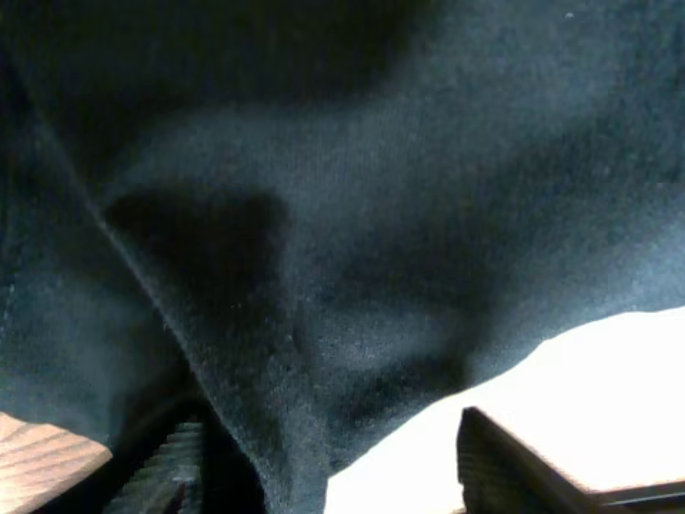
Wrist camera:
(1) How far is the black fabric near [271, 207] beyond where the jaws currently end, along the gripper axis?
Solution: 0.7 cm.
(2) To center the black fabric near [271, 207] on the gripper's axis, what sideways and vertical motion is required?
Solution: 1.0 cm left and 4.4 cm up.
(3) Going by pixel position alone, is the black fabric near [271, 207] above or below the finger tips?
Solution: Above.
